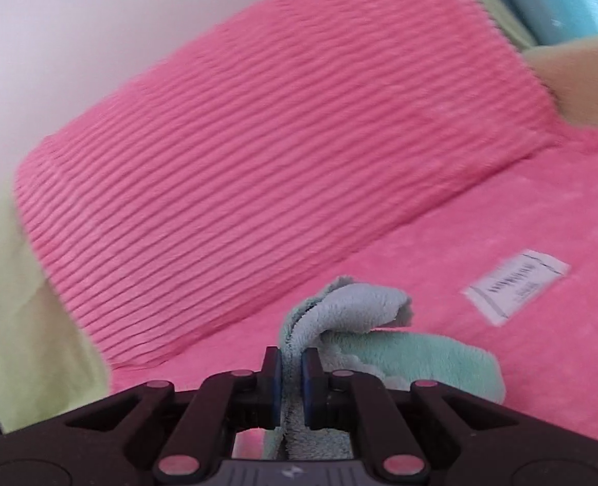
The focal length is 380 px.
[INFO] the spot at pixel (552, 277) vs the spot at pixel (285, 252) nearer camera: spot at pixel (552, 277)
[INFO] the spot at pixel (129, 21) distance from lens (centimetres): 61.4
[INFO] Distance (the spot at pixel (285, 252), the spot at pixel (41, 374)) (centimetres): 56.4
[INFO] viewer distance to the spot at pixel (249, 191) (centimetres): 49.8
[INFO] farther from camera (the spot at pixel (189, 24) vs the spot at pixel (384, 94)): spot at pixel (189, 24)
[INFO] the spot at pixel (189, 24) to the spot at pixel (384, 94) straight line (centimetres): 42.2
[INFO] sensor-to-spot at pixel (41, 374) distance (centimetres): 60.8
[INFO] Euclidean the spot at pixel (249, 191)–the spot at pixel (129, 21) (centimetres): 47.5
